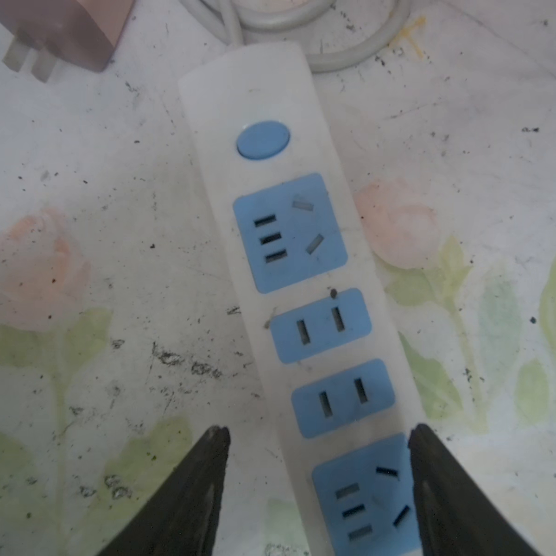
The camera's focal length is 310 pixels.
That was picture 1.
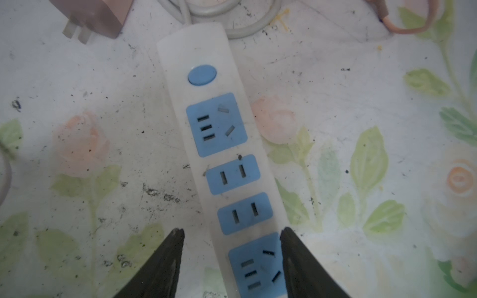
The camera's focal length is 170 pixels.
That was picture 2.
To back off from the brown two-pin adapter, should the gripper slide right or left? Right
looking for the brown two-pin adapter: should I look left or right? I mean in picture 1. Left
